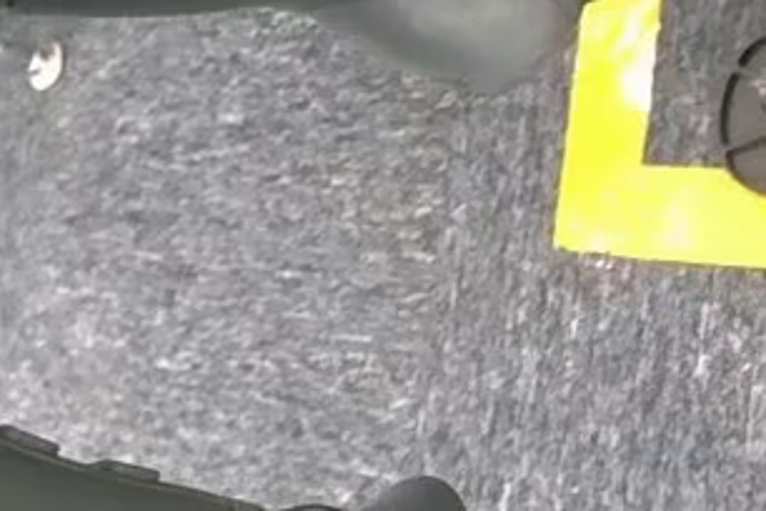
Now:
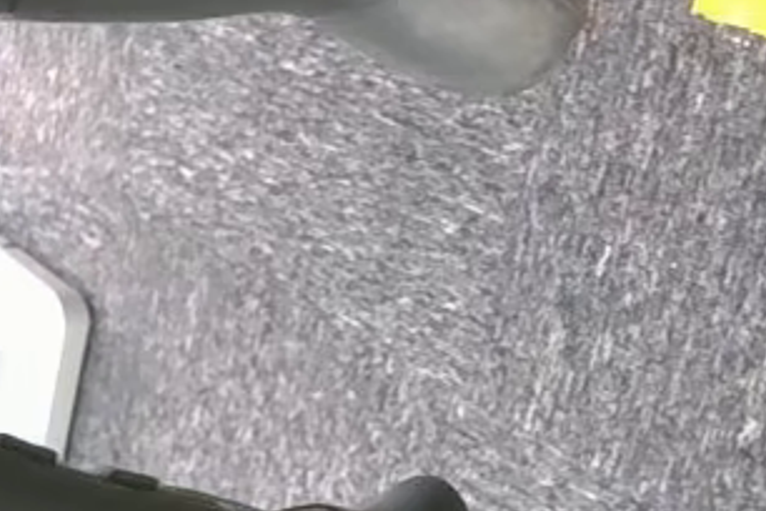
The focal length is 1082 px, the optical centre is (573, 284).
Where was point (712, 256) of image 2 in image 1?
[611, 474]
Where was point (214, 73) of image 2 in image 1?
[85, 384]
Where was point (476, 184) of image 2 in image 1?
[367, 446]
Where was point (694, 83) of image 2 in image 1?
[567, 311]
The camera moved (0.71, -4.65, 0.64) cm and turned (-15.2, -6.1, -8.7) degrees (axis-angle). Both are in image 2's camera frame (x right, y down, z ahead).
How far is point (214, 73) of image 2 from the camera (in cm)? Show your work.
In image 1: (85, 384)
Lens distortion: small
Without the rotation = (85, 384) rotated by (15.2, 6.1, 8.7) degrees = (222, 32)
Disparity in y = 32 - 73 = -41 px
Pixels from centre = 32 - 284 = -252 px
Depth = (focal length · move down - pixels from centre · move ahead) / disparity = (1082 · (-4.65) - (-252) · 0.64) / (-41) = (-5031.3 - (-161.28)) / (-41) = -4870.02 / (-41) = 118.8 cm
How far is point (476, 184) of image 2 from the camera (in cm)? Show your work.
In image 1: (367, 446)
Lens distortion: small
Without the rotation = (367, 446) rotated by (15.2, 6.1, 8.7) degrees = (485, 134)
Disparity in y = 134 - 184 = -50 px
Pixels from centre = 134 - 284 = -150 px
Depth = (focal length · move down - pixels from centre · move ahead) / disparity = (1082 · (-4.65) - (-150) · 0.64) / (-50) = (-5031.3 - (-96)) / (-50) = -4935.3 / (-50) = 98.7 cm
